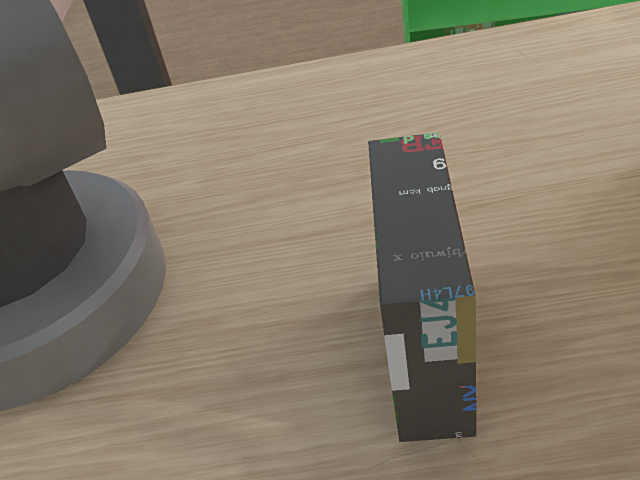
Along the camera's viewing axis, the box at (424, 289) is 20.2 cm out.
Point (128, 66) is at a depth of 213.7 cm.
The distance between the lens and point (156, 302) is 32.1 cm.
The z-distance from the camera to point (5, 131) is 24.2 cm.
